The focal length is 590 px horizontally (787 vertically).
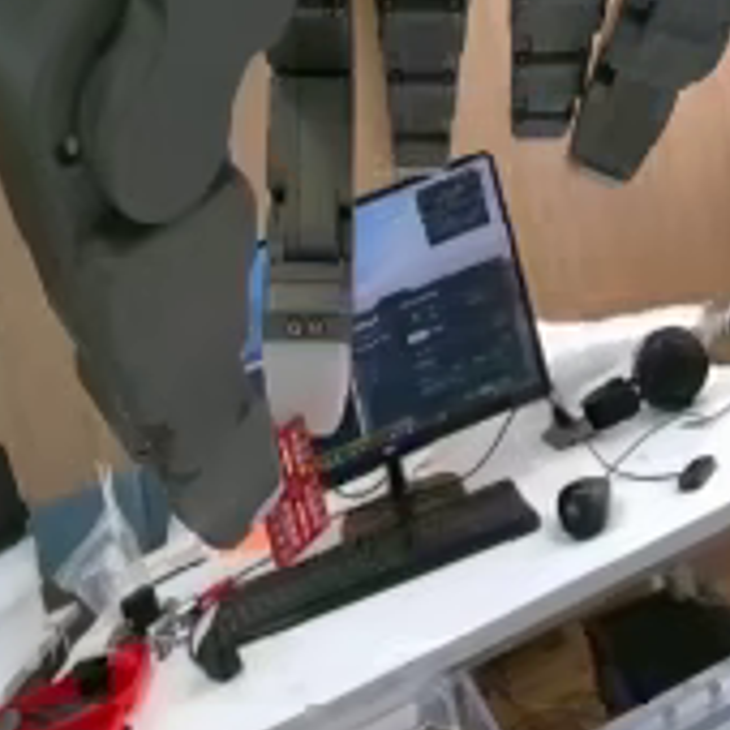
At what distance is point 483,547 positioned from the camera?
723 millimetres

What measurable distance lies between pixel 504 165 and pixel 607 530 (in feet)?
6.873

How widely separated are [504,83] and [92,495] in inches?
83.86

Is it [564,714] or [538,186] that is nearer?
[564,714]

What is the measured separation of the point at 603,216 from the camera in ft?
8.669

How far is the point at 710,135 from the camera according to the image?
9.076ft

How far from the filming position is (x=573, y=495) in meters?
0.673

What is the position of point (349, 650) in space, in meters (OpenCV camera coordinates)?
(-0.015, 0.224, 0.613)

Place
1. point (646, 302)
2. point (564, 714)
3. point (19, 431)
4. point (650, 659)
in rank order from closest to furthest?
point (650, 659) < point (564, 714) < point (19, 431) < point (646, 302)

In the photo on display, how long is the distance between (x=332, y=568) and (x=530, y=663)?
1.364m

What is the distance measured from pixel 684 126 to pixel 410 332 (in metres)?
2.446

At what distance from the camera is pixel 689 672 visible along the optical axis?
0.855m

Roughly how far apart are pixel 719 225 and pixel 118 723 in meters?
3.014

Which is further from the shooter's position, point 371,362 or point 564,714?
point 564,714

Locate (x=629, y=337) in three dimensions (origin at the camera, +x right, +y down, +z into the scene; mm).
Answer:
(469, -38, 1031)

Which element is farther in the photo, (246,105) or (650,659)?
(246,105)

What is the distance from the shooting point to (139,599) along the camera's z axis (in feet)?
2.849

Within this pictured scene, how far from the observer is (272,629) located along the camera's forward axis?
0.721m

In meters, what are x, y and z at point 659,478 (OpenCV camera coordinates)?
(0.366, 0.107, 0.720)

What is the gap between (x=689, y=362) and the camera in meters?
0.914

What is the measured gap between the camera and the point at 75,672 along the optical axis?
0.741 metres

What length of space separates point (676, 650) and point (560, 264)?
6.085ft

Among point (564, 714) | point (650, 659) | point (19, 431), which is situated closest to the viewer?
point (650, 659)
